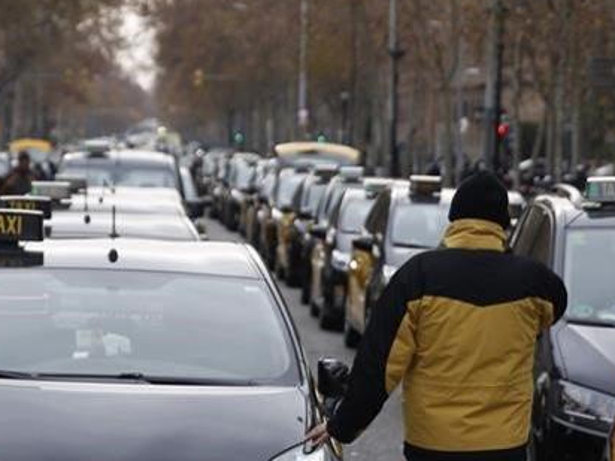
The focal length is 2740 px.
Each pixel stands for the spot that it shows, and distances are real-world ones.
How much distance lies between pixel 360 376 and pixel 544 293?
630mm

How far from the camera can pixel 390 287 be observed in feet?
27.3

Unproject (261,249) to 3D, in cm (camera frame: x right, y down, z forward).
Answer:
(-74, 31, 4454)

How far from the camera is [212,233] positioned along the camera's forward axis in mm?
53894

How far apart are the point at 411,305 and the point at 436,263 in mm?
163

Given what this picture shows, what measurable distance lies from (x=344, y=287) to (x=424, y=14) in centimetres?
4385

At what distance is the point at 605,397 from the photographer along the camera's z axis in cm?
1198

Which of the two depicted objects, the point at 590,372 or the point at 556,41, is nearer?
the point at 590,372

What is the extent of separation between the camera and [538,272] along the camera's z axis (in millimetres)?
8434

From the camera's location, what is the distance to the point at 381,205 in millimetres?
25308

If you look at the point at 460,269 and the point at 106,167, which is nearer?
the point at 460,269

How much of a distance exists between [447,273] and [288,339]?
1.85 m

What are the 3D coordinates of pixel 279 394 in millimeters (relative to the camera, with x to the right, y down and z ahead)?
(-96, 568, 9505)

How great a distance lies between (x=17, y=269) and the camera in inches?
414

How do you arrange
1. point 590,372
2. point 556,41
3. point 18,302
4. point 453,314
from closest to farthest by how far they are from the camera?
1. point 453,314
2. point 18,302
3. point 590,372
4. point 556,41

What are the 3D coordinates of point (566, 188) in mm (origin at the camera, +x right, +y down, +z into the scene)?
(1500, -243, 16052)

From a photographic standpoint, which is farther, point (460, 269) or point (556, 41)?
point (556, 41)

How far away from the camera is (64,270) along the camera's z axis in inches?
414

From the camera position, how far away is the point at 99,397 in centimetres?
928

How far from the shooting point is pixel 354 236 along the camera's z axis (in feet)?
90.2

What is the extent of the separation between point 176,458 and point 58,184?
13339 mm

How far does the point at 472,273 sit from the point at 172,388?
158 cm

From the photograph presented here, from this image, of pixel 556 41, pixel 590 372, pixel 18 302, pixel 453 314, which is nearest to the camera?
pixel 453 314
